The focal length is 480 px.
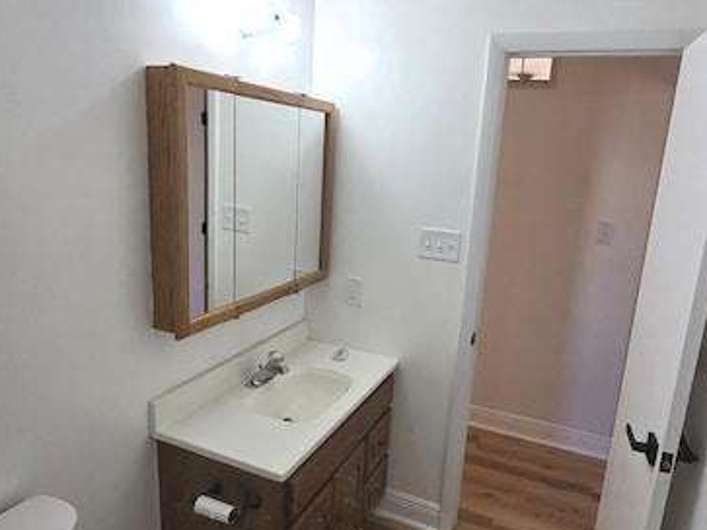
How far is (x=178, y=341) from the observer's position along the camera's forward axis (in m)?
1.58

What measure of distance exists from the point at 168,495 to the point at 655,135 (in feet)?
9.05

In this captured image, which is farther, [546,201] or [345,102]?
[546,201]

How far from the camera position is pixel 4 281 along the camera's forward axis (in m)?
1.09

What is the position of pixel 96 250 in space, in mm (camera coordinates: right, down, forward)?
(-678, -38, 1294)

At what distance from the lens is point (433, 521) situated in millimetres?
2232

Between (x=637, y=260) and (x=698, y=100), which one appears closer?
(x=698, y=100)

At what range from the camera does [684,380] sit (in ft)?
3.57

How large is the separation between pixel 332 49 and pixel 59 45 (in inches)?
46.4

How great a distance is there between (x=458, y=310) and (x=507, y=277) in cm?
103

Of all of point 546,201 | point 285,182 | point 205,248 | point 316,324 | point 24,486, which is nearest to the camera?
point 24,486

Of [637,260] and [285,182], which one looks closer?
[285,182]

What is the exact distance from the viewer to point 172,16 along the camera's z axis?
142 cm

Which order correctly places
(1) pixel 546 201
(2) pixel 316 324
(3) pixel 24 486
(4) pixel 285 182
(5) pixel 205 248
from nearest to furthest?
1. (3) pixel 24 486
2. (5) pixel 205 248
3. (4) pixel 285 182
4. (2) pixel 316 324
5. (1) pixel 546 201

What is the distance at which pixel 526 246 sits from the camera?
113 inches

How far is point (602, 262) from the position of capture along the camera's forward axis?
2.69 m

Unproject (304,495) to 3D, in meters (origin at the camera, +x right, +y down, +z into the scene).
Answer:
(-0.15, 0.72, 1.50)

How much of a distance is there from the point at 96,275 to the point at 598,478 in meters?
2.75

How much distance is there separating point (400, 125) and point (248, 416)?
128 centimetres

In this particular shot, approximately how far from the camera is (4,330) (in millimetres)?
1103

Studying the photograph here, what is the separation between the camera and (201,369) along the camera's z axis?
1720 mm

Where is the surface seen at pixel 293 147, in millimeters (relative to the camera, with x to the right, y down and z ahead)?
(-238, -467, 1928)

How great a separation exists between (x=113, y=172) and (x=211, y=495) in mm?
994
